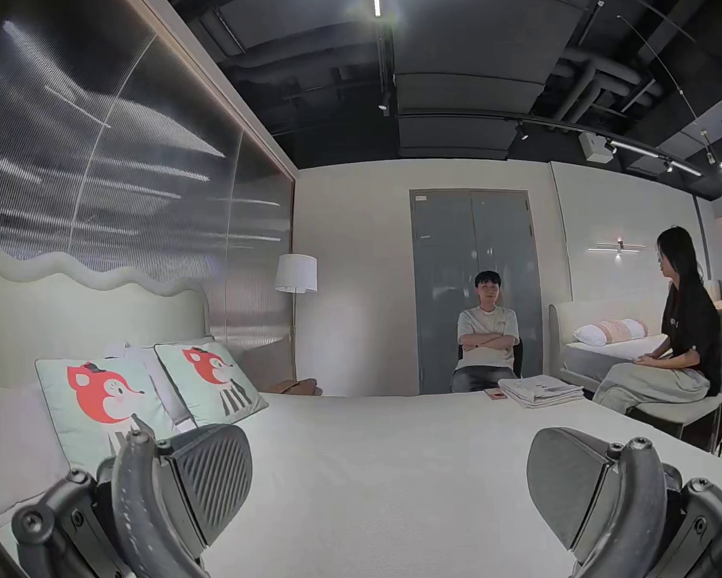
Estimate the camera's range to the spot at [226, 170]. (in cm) 187.1 centimeters, roughly.
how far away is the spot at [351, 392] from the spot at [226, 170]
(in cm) I get 246.5 centimeters.
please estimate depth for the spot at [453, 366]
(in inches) I'd estimate 107.5 inches.
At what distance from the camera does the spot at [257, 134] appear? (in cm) Close to 222.7 centimeters.
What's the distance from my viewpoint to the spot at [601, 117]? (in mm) About 2526 millimeters from the camera.
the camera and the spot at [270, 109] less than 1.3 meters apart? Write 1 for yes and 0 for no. 0
